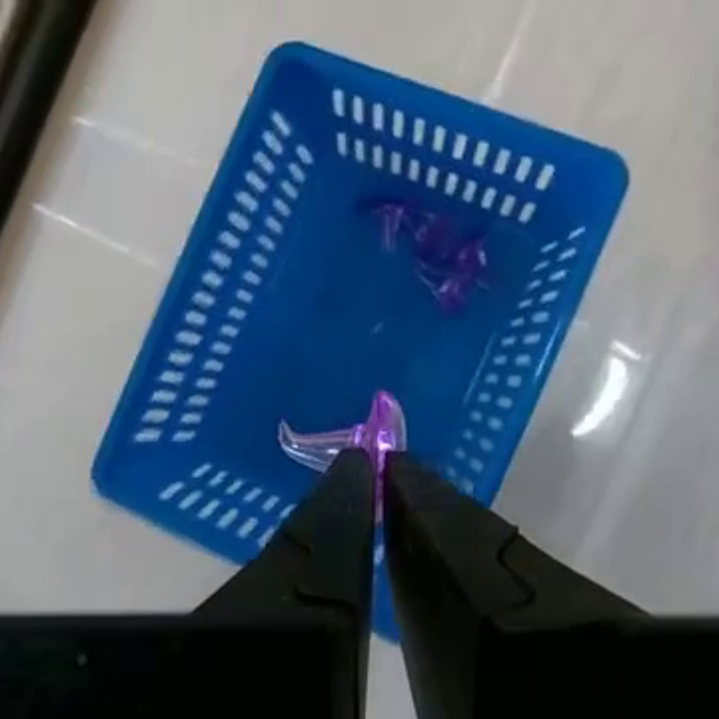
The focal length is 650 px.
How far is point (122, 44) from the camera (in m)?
0.27
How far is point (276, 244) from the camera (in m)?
0.24
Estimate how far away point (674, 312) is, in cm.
23.0
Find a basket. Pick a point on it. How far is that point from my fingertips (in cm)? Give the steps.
Where the fingertips would meet: pixel (379, 479), depth: about 11.0 cm
Basket: pixel (302, 322), depth: about 24.8 cm
Ahead = object depth - fingertip depth = 24.8 - 11.0 = 13.8 cm
Right of the fingertips: about -1.7 cm
Down from the fingertips: about -3.6 cm
Straight-line distance = sqrt(ahead^2 + right^2 + down^2) = sqrt(13.8^2 + (-1.7)^2 + (-3.6)^2) = 14.4 cm
